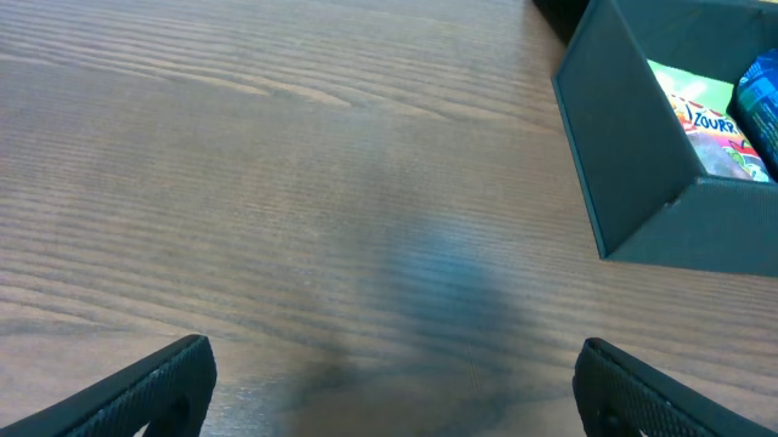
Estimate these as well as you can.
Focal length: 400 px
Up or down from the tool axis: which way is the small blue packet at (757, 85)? It's up.
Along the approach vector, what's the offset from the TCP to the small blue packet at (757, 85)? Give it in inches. 9.8 inches from the fingertips.
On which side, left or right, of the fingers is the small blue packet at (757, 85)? The small blue packet at (757, 85)? right.
